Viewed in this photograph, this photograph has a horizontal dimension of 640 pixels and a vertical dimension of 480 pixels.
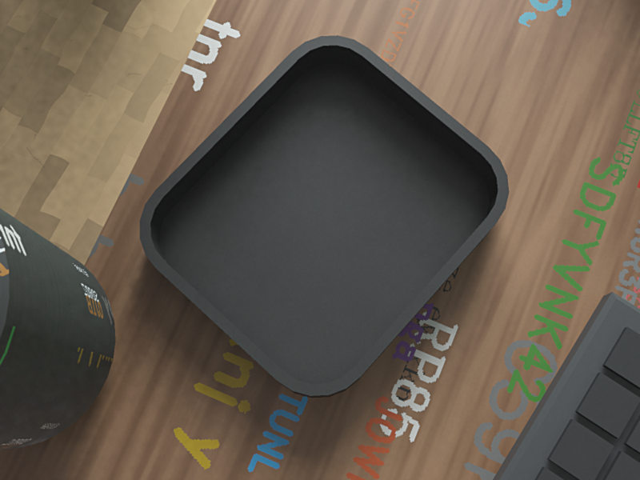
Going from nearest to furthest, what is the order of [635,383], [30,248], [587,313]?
[30,248], [635,383], [587,313]

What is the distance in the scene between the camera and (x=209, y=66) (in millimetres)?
329

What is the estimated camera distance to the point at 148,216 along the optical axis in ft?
0.97

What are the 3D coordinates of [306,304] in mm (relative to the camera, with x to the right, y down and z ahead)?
(-5, 24, 304)

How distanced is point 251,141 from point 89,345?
0.10 m

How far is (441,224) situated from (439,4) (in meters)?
0.09

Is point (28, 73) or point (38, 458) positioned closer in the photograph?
point (38, 458)

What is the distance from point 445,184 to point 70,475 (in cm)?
17.4

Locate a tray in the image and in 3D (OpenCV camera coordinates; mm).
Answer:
(324, 214), at (2, -10, 312)

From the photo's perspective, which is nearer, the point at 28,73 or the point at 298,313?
the point at 298,313

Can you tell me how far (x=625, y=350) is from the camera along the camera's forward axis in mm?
285

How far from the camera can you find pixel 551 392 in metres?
0.29

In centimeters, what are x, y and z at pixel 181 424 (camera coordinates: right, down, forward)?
(-5.0, 6.7, 29.8)

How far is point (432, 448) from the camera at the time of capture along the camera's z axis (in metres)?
0.29

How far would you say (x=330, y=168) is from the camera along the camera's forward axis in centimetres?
31.6

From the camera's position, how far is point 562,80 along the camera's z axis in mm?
326

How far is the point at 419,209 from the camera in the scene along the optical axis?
12.27 inches
